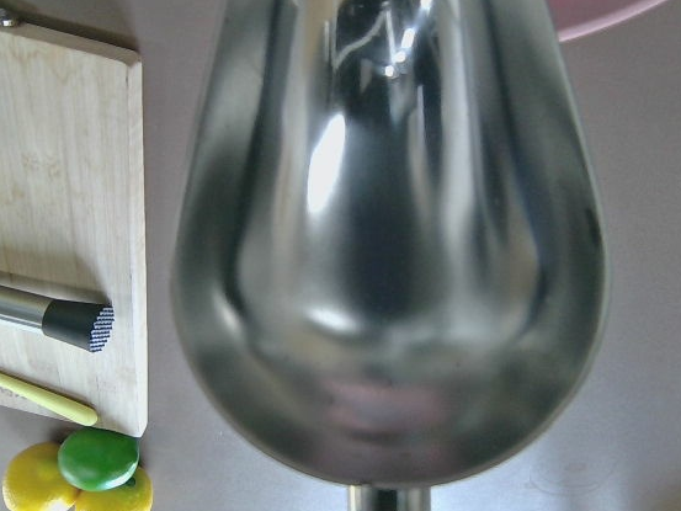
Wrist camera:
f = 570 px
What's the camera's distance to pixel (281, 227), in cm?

I'd say 10.3 cm.

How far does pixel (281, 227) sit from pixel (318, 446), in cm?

Somewhere around 3.9 cm.

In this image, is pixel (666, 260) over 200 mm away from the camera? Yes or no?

Yes

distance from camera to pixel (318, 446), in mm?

Pixel (318, 446) sits about 88 mm away.

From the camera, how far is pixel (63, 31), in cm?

The camera is 28.1 cm from pixel (63, 31).

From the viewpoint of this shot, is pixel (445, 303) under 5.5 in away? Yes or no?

Yes

